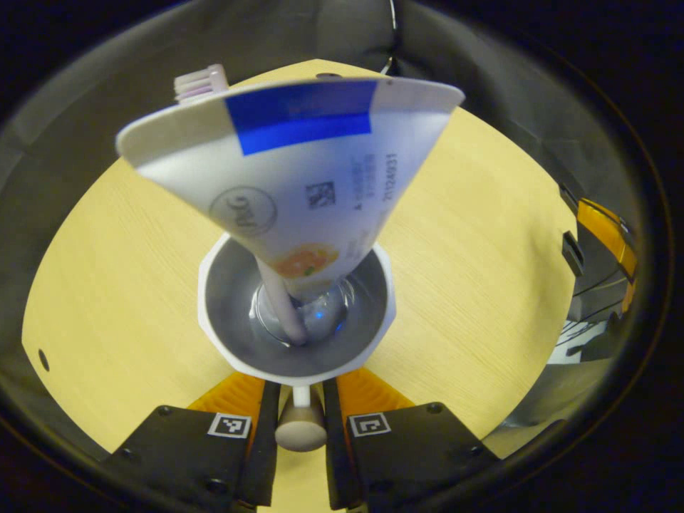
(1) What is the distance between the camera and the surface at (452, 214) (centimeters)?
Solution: About 26.3 centimeters from the camera.
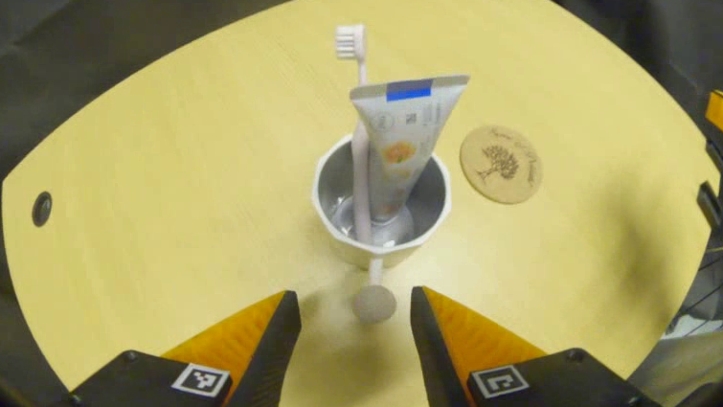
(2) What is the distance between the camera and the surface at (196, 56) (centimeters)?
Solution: About 36.9 centimeters from the camera.
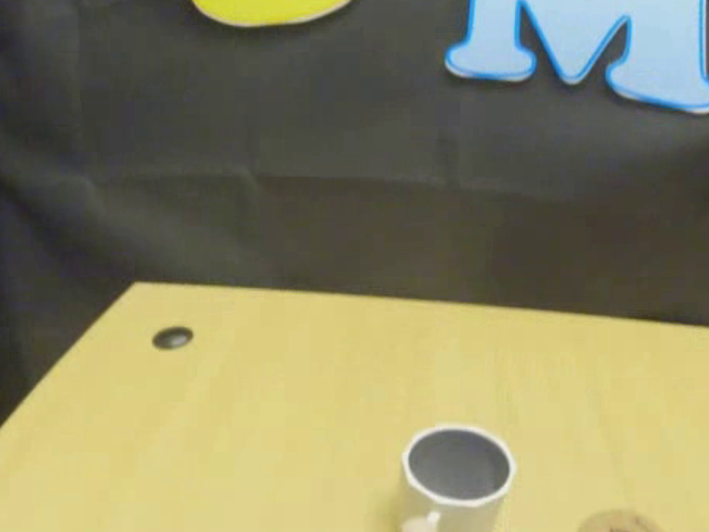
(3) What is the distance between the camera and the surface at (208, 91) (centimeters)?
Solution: About 81.1 centimeters from the camera.
